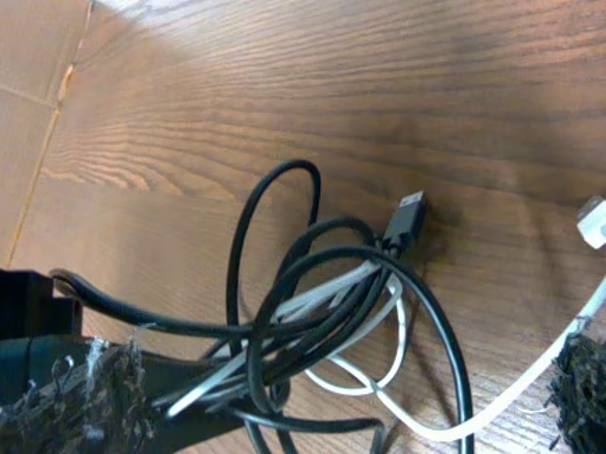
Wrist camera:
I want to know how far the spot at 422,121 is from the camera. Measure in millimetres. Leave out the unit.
230
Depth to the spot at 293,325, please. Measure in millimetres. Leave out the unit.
160
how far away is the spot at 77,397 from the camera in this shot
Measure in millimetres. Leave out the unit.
78
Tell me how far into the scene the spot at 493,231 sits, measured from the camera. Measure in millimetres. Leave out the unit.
188
